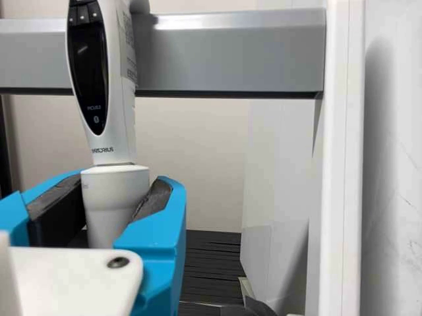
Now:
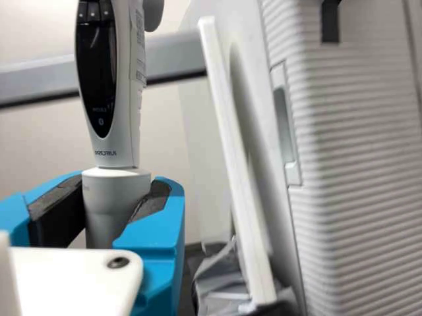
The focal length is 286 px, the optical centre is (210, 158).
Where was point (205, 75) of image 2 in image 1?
[316, 97]
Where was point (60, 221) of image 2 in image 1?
on the gripper
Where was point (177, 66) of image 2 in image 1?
[268, 73]
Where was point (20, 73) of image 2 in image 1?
[18, 44]
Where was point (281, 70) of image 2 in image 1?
out of view
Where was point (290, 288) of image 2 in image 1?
out of view
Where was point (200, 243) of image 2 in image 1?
[239, 233]
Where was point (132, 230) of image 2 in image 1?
on the gripper
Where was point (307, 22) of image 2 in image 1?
out of view
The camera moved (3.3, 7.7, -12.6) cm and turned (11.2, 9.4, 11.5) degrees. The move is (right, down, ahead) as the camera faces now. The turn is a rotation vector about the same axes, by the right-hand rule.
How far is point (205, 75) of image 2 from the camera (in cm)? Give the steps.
In image 1: (316, 97)
Lens distortion: small
Without the rotation = (316, 97) rotated by (-11.2, -9.4, -11.5) degrees = (256, 141)
Shift in y = 141 - 75 = 66 px
Pixels from centre = 141 - 158 = -17 px
Depth = (focal length · move down - pixels from centre · move ahead) / shift = (286 · 7.7 - (-17) · (-12.6)) / 66 = (2202.2 - 214.2) / 66 = 1988 / 66 = 30.1 cm
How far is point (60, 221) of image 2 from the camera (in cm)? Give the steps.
In image 1: it moves with the camera, so can't triangulate
Depth ≈ 9.9 cm
